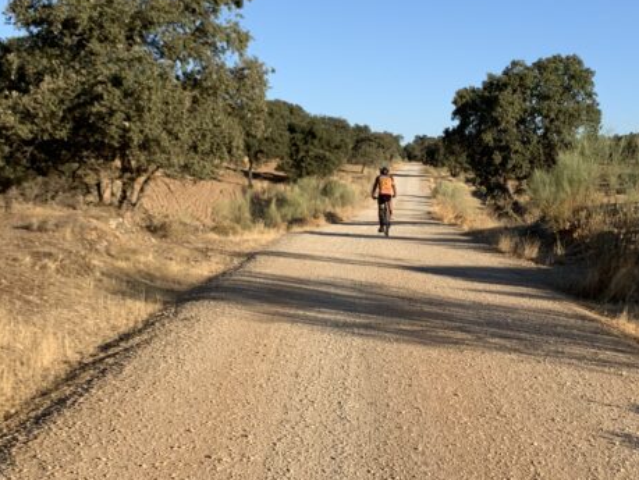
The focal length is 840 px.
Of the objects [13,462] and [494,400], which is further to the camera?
[494,400]

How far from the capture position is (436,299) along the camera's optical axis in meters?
11.3

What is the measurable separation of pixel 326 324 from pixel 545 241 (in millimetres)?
13122

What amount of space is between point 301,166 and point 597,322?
45920 millimetres

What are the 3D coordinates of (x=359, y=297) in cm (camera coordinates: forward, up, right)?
(1131, -77, 57)

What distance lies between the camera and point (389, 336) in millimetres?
8742

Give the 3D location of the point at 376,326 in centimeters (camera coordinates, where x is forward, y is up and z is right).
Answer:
(926, -96, 65)

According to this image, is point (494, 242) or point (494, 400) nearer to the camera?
point (494, 400)

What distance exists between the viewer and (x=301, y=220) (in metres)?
29.3

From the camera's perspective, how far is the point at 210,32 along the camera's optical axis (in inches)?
877

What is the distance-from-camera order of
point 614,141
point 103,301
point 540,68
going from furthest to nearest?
point 540,68, point 614,141, point 103,301

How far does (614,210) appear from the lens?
1889 centimetres

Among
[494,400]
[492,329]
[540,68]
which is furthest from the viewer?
[540,68]

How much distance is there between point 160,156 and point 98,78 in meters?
2.16

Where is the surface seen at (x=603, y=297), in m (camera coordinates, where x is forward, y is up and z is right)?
(12.74, -0.90, 4.48)

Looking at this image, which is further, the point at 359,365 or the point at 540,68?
the point at 540,68

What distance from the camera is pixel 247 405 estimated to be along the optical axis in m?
6.09

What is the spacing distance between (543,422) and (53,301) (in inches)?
263

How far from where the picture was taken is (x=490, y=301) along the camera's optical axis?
1141 centimetres

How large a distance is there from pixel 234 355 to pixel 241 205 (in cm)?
1967

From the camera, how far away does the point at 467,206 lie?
35.6m

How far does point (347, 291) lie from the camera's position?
11791mm

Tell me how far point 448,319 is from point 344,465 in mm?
5149
